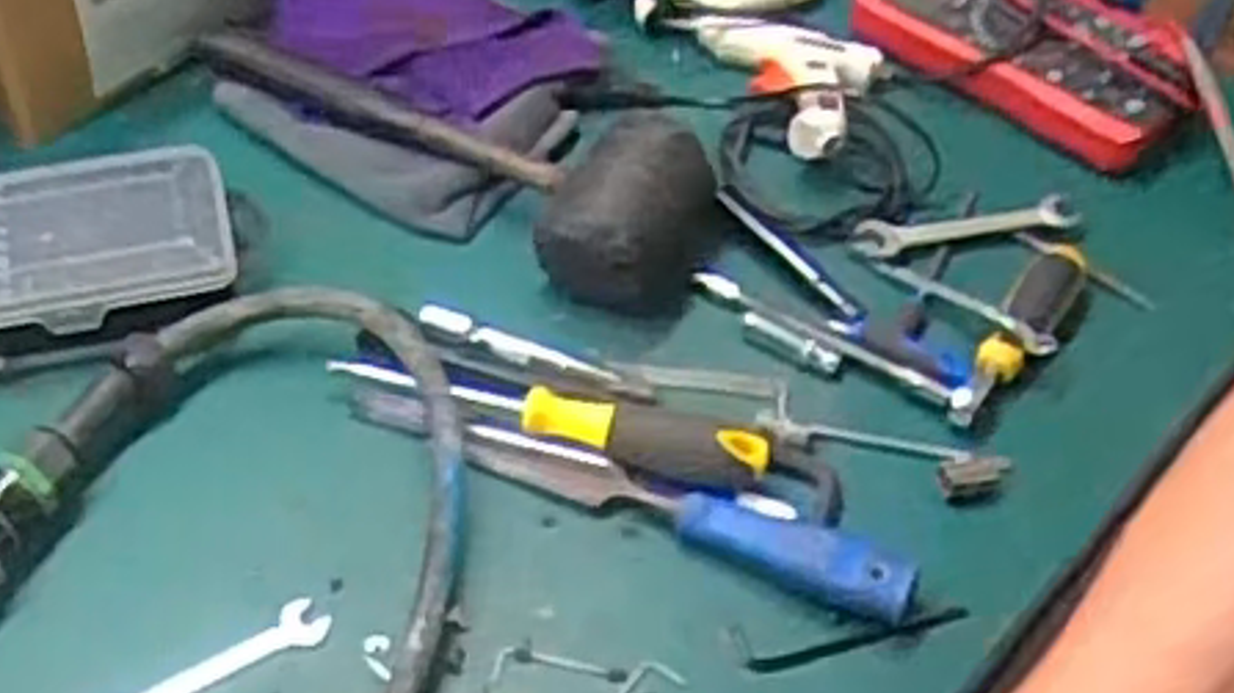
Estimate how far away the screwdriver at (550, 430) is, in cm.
75.5
